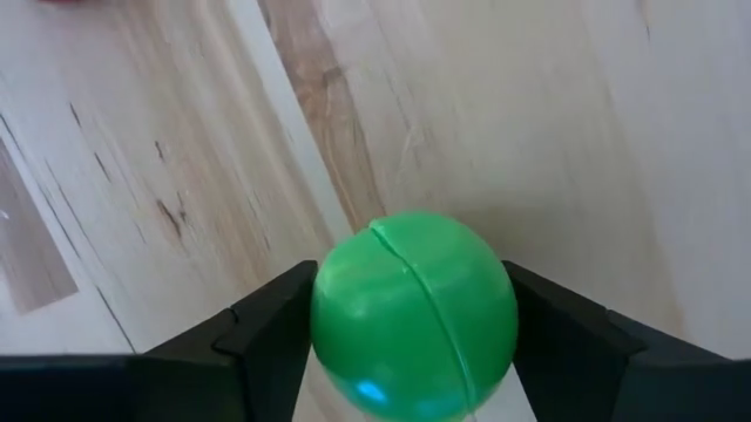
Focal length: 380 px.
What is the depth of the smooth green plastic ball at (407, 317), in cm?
8.6
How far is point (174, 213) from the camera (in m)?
0.122
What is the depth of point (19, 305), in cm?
12.3
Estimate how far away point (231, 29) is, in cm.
11.7
